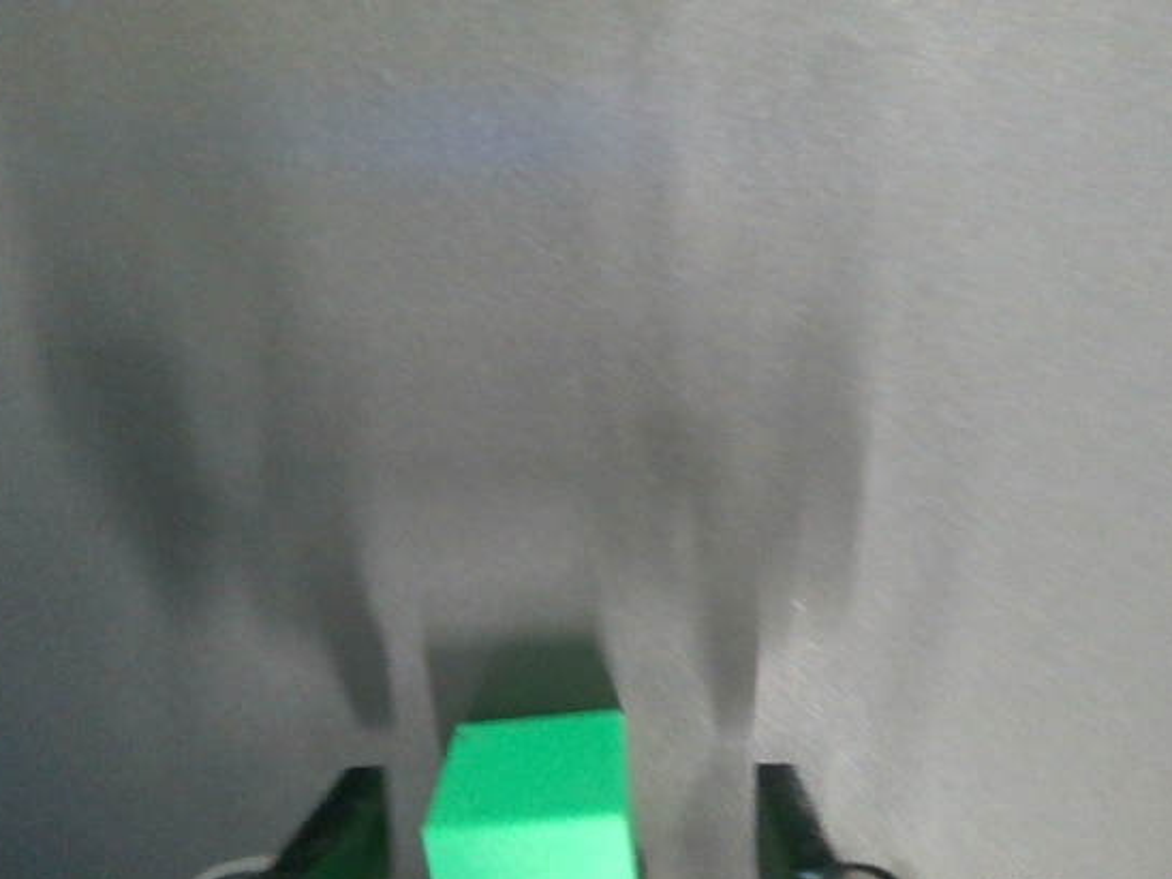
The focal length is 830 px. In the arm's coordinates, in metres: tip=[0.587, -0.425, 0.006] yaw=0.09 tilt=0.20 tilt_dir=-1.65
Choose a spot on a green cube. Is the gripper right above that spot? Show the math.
Green cube: pixel (537, 847)
Going straight down, the gripper lands at: (572, 835)
Offset right in the picture ≈ -0.002 m
Offset up in the picture ≈ 0.021 m
Picture right, in the arm's axes = (cos(yaw), sin(yaw)) = (cos(0.09), sin(0.09)) = (0.996, 0.090)
Picture up, in the arm's axes = (-sin(yaw), cos(yaw)) = (-0.090, 0.996)
Move = offset right * picture right + offset up * picture up = -0.002 * (0.996, 0.090) + 0.021 * (-0.090, 0.996) = (-0.004, 0.021) m
New position = tip + move = (0.587, -0.425) + (-0.004, 0.021) = (0.583, -0.404) m
Distance to move = sqrt((-0.004)^2 + 0.021^2) = 0.021 m
Lined up (within 0.02 m)? 0.021 >= 0.02, so no
